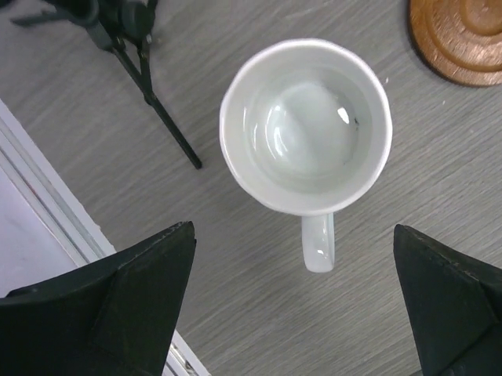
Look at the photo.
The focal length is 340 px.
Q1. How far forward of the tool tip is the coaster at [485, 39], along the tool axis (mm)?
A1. Roughly 150 millimetres.

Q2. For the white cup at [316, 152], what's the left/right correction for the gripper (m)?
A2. It comes to 0.016 metres right.

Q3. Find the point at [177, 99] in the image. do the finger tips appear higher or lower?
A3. In the image, the finger tips appear lower than the point at [177, 99].

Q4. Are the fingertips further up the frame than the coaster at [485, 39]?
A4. No.

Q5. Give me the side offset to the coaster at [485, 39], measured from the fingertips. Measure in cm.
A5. Maybe 13.4 centimetres right.

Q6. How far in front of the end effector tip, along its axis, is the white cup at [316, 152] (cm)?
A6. That'd be 10.6 centimetres.

